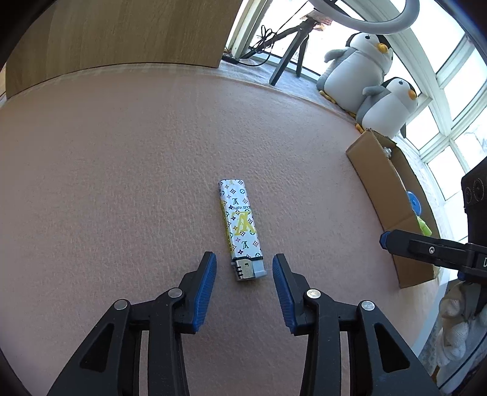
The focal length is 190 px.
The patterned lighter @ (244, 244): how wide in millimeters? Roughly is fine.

22 mm

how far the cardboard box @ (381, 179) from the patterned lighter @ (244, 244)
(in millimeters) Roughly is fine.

234 mm

